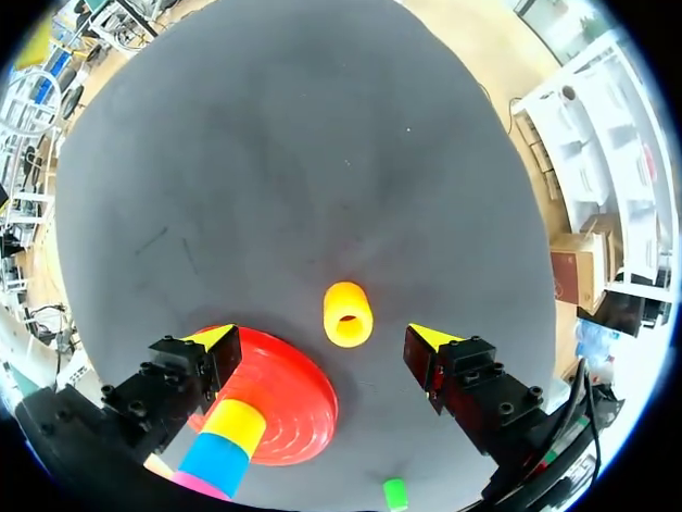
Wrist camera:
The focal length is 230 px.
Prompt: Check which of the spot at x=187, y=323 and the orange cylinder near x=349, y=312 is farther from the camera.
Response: Between the spot at x=187, y=323 and the orange cylinder near x=349, y=312, the object deeper in the scene is the spot at x=187, y=323.

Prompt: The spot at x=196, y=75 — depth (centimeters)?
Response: Along the camera's viewing axis, the spot at x=196, y=75 is 15 cm out.

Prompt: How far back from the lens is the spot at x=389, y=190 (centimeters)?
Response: From where the picture was taken, the spot at x=389, y=190 is about 16 cm away.

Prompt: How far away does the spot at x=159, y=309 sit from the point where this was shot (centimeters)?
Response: The spot at x=159, y=309 has a depth from the camera of 17 cm.

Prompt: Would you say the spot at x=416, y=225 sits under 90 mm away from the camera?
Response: No.

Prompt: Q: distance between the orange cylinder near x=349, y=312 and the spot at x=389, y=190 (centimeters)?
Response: In the real scene, the orange cylinder near x=349, y=312 and the spot at x=389, y=190 are separated by 9 cm, point to point.

